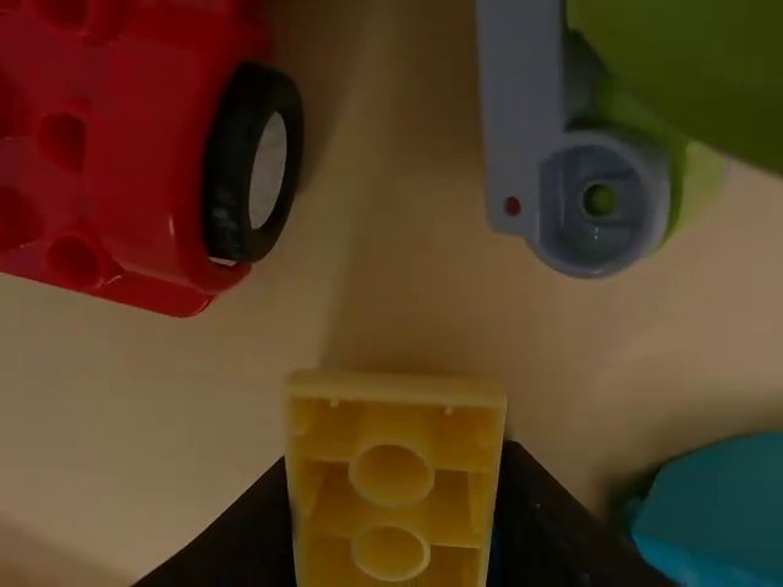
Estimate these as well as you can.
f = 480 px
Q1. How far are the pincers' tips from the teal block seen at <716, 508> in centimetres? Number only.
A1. 5.5

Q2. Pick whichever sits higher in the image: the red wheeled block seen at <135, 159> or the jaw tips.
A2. the red wheeled block seen at <135, 159>

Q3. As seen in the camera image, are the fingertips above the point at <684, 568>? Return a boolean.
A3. true

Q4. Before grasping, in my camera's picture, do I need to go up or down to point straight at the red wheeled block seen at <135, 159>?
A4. up

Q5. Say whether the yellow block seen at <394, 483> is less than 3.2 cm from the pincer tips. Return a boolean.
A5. true

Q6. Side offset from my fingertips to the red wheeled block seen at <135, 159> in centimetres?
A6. 3.0 left

